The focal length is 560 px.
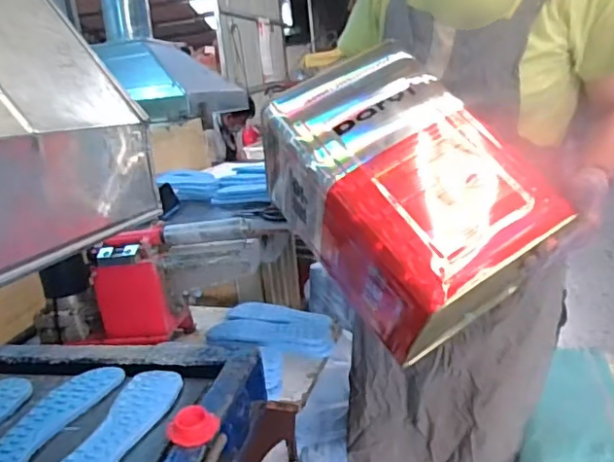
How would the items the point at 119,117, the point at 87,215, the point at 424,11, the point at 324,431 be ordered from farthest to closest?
the point at 324,431 > the point at 424,11 > the point at 119,117 > the point at 87,215

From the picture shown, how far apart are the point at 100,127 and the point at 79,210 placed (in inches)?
3.24

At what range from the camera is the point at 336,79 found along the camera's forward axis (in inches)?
29.91

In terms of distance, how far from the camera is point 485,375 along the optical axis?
0.92 meters

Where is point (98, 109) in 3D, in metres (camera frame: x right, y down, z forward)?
(-0.188, -0.110, 0.503)

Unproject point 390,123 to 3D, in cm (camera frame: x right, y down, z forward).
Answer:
(10.5, -13.7, 71.7)

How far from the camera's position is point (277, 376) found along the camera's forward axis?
3.138 ft

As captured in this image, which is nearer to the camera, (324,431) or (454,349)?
(454,349)

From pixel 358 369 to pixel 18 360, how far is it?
600mm

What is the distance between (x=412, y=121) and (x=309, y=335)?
1.632 ft

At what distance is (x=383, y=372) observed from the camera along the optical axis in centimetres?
104.3

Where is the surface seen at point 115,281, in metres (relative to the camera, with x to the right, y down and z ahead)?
(-0.369, 0.097, 1.070)

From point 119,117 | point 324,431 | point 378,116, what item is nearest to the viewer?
point 119,117

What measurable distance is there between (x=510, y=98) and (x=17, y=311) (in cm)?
103.7

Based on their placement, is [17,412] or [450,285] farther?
[17,412]

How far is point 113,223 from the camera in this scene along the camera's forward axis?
502mm

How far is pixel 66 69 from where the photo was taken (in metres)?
0.50

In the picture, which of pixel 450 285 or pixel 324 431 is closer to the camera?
pixel 450 285

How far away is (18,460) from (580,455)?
0.82 meters

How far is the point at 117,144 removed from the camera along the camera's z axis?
511mm

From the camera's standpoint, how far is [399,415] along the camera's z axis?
1.03 m

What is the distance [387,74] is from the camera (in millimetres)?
765

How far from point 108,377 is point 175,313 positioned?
0.25m
